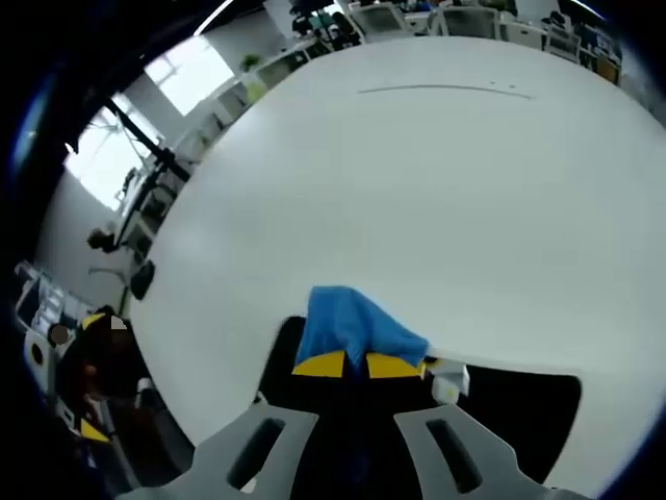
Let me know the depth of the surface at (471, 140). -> 182 mm.
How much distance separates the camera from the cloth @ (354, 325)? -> 113 mm.
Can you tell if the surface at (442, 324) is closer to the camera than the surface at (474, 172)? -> Yes.
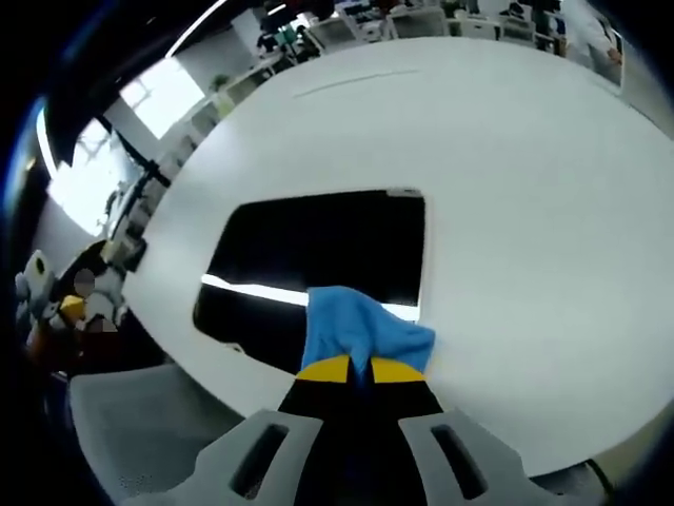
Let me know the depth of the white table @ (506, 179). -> 154 mm.
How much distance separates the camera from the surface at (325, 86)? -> 406 mm.
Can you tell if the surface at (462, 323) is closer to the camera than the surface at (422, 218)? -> Yes.
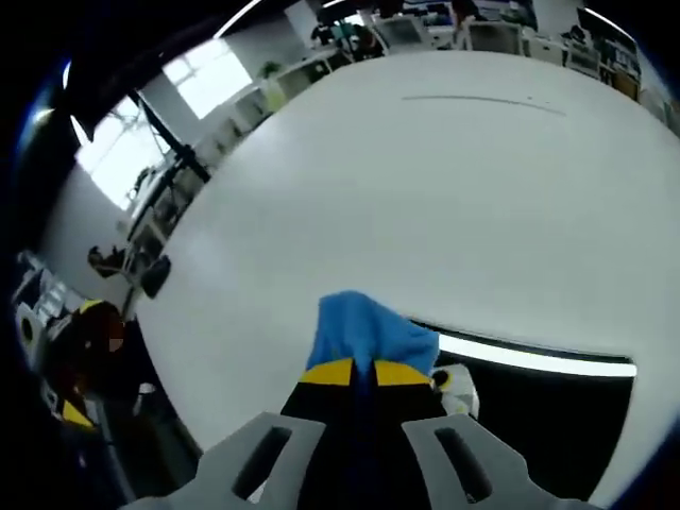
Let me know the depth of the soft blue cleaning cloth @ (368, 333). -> 112 mm.
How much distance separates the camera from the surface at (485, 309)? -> 124 mm.
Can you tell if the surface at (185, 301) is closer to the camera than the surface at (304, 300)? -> No.
